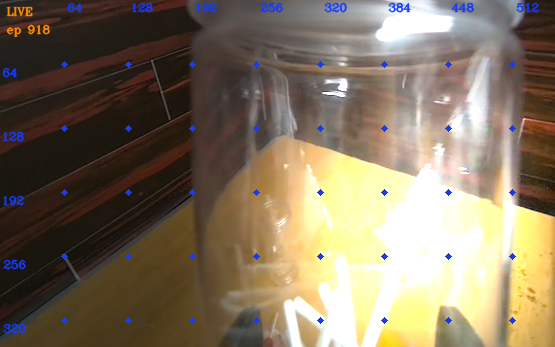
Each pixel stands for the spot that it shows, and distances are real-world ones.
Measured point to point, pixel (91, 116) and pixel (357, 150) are 0.534 m apart.
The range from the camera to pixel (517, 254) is 0.468 m.
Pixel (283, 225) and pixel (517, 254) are 0.515 m apart.
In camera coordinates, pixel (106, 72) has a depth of 0.562 m.
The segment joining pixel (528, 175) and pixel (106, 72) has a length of 0.752 m.
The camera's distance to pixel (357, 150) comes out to 0.135 m.
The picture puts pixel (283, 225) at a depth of 0.136 m.
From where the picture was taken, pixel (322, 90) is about 0.124 m away.
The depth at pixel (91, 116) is 0.562 m.
